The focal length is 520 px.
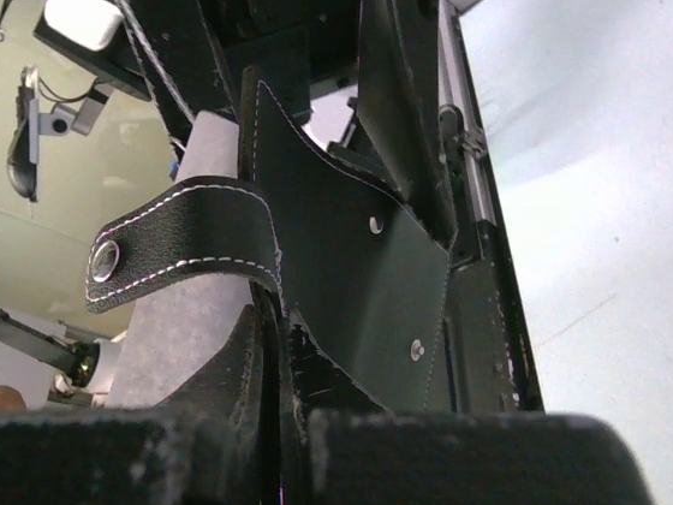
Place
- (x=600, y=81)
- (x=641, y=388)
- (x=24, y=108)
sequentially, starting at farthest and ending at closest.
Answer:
(x=24, y=108)
(x=600, y=81)
(x=641, y=388)

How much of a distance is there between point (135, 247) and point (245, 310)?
0.112 feet

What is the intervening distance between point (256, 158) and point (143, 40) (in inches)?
1.97

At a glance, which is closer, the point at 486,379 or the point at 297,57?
the point at 297,57

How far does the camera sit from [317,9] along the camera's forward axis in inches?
7.27

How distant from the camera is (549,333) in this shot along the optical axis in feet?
1.45

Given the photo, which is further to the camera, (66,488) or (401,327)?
(401,327)

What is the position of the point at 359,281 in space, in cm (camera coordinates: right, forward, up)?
(0.8, 18.2, -1.0)

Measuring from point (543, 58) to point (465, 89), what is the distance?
9.8cm

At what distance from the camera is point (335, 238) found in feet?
0.56

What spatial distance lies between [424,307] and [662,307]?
10.18 inches

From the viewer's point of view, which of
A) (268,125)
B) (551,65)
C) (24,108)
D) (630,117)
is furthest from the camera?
(24,108)

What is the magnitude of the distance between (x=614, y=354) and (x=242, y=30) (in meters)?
0.36

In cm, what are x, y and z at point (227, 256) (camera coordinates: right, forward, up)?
(-2.2, 10.2, -0.1)

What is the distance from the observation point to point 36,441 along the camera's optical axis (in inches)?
1.22

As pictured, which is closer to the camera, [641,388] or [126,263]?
[126,263]

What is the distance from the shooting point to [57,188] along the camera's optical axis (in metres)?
1.49

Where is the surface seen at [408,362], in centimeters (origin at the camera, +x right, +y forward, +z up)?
(2.8, 20.9, -4.3)

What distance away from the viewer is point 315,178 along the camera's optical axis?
0.16 m

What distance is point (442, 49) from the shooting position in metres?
0.68

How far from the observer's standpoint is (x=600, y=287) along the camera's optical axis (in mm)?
427

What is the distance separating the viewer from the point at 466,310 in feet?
1.66

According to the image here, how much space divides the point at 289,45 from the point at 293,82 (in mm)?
16
